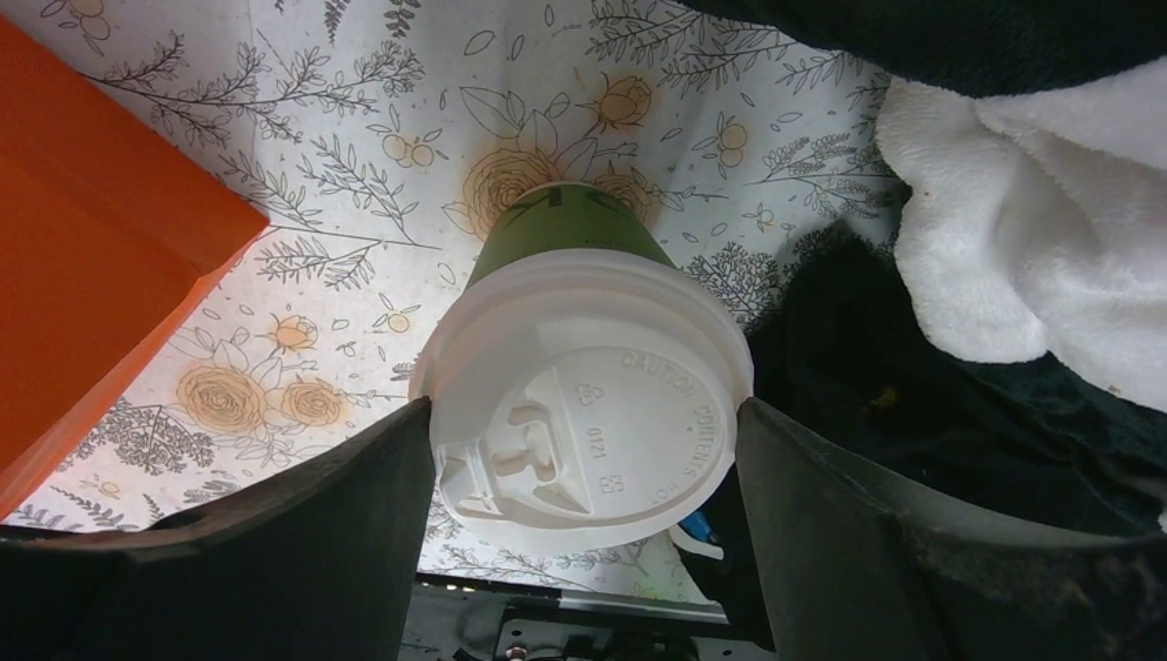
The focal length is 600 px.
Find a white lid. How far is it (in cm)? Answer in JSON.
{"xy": [585, 371], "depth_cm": 13.3}
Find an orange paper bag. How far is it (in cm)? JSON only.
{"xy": [127, 230], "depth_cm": 17.1}
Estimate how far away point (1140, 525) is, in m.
0.23
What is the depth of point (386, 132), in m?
0.22
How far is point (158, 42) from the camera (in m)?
0.20
